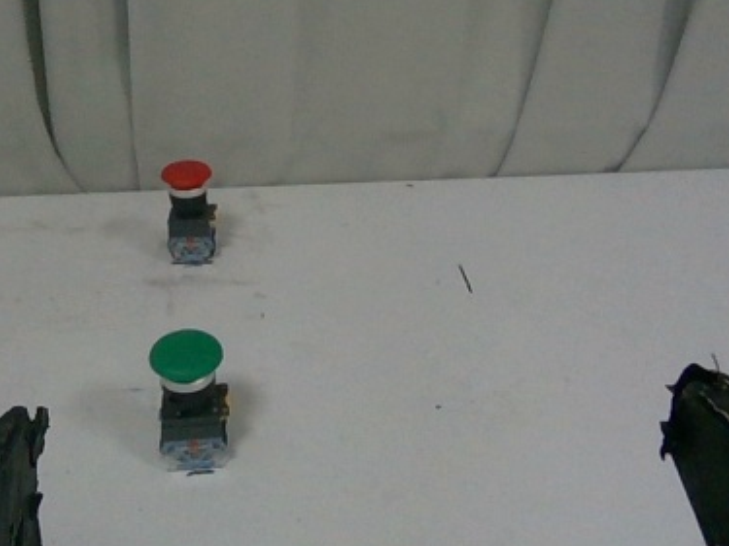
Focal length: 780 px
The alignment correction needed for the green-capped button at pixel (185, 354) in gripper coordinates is 5 cm left and 18 cm down.
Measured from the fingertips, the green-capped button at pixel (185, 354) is 30 cm away.
